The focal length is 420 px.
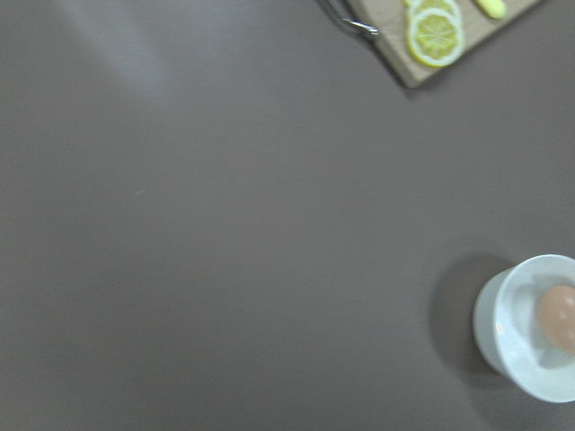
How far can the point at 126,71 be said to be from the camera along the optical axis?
35.5 centimetres

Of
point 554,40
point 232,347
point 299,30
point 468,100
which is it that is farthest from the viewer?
point 554,40

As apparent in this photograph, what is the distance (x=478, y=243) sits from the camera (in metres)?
0.395

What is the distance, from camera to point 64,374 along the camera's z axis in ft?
0.998

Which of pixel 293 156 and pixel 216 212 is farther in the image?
pixel 293 156

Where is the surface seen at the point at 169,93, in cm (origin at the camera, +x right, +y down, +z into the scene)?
(-10.2, -10.7, 35.9)

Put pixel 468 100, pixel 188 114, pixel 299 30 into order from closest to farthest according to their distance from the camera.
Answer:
pixel 188 114 → pixel 299 30 → pixel 468 100

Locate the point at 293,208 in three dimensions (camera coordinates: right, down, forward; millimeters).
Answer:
(5, -8, 363)

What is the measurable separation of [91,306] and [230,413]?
13.4cm

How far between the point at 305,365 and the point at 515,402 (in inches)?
7.76

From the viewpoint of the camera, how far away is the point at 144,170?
0.343 m

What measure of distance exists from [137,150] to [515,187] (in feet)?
1.175

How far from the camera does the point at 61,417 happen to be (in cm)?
29.9

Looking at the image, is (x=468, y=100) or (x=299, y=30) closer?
(x=299, y=30)

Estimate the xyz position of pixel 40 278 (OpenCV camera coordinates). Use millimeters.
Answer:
(-185, 46, 312)

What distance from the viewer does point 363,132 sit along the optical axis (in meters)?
0.391

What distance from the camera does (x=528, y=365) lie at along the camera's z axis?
36.7 cm

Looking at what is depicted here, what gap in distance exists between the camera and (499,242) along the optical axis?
1.311 ft

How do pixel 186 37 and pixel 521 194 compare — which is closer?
pixel 186 37

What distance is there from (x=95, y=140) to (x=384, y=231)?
0.258 metres

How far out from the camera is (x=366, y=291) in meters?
0.363

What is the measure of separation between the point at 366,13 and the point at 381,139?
0.123 metres

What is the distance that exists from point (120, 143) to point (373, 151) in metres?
0.222
